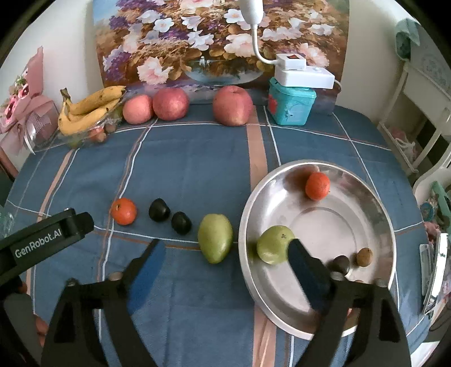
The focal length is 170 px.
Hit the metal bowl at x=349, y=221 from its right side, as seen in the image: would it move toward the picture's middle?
yes
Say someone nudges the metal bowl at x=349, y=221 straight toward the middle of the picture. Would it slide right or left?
left
